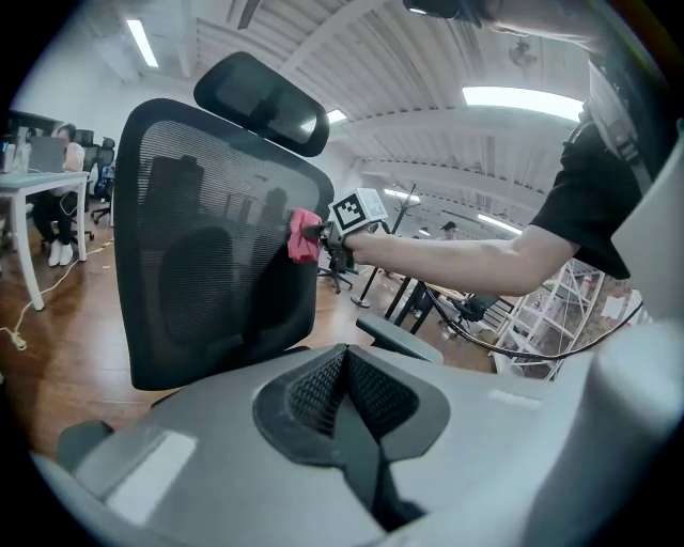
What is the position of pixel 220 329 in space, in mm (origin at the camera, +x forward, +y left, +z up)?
(248, 232, -112)

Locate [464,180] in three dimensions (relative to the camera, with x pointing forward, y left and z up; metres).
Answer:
(2.444, -2.275, 1.713)

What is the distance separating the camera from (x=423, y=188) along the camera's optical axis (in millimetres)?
3909

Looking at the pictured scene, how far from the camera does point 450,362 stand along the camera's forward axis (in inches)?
61.82

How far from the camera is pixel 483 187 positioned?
7.295ft

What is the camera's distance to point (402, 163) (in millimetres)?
3285

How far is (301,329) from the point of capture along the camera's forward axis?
41.6 cm

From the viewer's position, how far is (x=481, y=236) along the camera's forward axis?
343.9 centimetres

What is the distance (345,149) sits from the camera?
3.548 meters

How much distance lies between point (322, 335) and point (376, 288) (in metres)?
1.780

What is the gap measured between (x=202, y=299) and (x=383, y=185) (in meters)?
4.921

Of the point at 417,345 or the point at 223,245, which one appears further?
the point at 417,345

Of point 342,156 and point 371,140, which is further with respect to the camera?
point 342,156

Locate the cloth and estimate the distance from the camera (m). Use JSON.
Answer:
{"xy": [300, 252], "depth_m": 0.363}

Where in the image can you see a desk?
(20, 187)

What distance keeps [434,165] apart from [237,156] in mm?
3842

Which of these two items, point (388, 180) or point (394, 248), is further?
point (388, 180)

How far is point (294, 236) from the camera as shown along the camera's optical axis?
1.168ft

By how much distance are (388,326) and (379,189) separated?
4671 mm
